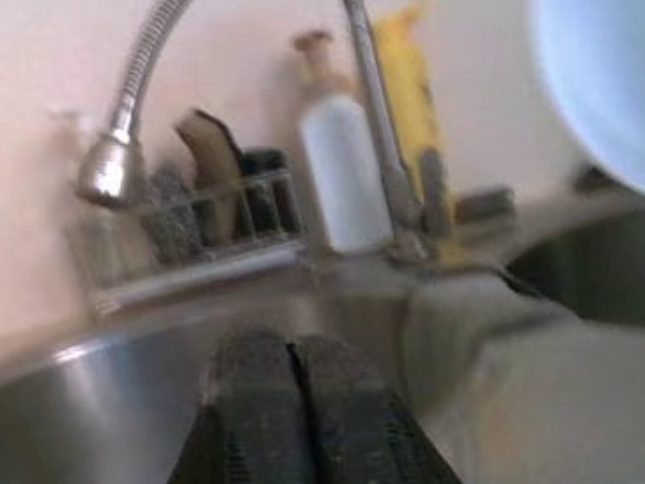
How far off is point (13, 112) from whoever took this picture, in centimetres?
Point (13, 112) sits about 65.6 centimetres away.
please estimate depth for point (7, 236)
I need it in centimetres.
The depth is 66.9 centimetres.
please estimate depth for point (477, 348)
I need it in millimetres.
The depth is 356 millimetres.
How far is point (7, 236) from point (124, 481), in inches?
approx 10.7 inches
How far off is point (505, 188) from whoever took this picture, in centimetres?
I'd say 69.3 centimetres.
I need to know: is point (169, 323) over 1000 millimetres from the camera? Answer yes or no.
No.
